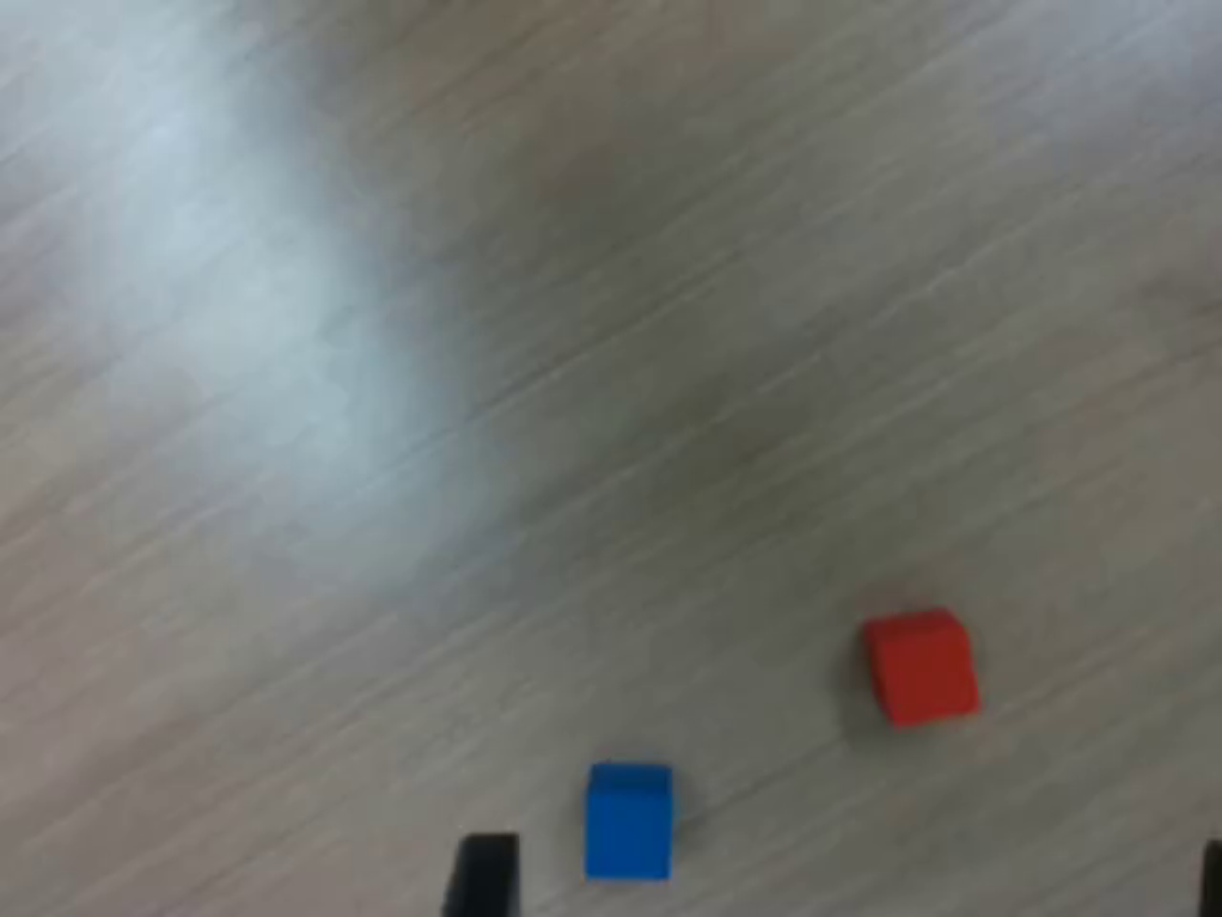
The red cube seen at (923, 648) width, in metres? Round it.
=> 0.03m
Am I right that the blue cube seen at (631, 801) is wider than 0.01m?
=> Yes
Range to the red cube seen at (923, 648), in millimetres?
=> 335mm
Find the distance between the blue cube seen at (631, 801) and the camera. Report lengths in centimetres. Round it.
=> 34cm
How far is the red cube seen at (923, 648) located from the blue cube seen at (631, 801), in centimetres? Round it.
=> 10cm
